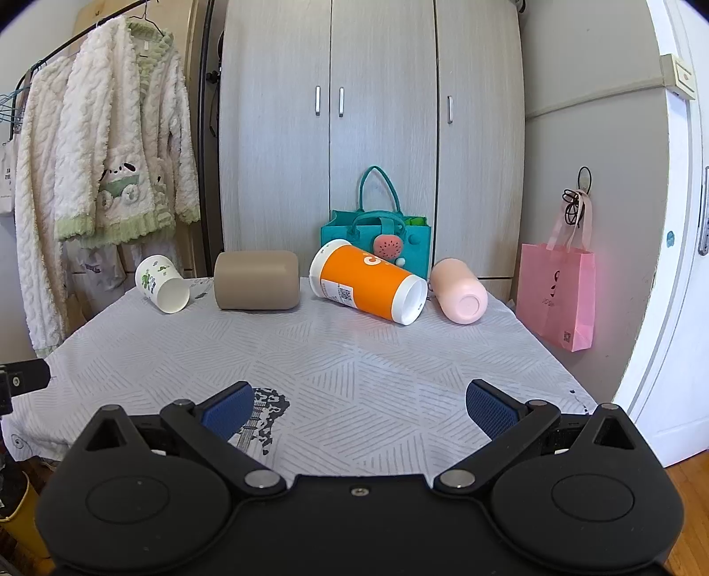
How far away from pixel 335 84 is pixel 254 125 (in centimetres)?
28.6

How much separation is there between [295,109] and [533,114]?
864 millimetres

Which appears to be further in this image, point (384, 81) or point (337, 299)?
point (384, 81)

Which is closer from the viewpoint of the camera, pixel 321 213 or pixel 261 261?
pixel 261 261

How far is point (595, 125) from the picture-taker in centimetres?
64.0

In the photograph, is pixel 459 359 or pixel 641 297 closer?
pixel 459 359

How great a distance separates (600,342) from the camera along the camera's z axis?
70.3 cm

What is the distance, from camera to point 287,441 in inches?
8.45

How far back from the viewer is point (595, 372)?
716mm

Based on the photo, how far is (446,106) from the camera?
3.042ft

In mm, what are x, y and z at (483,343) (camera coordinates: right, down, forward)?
(143, 39, 357)

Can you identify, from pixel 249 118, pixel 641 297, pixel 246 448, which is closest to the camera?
pixel 246 448

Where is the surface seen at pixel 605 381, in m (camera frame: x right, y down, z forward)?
(0.648, 0.190, 0.675)

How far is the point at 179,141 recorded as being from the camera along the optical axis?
0.81 metres

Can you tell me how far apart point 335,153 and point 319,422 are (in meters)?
0.92

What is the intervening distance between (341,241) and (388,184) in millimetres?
602

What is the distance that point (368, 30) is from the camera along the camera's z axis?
792 millimetres

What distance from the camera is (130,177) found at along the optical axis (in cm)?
61.3

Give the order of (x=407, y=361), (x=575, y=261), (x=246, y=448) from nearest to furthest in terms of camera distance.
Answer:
(x=246, y=448)
(x=407, y=361)
(x=575, y=261)

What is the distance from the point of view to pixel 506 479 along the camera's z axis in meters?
0.05

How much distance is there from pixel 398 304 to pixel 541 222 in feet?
3.09

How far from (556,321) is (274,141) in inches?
39.43

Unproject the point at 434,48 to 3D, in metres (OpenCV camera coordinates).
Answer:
(0.256, -0.881, 0.838)
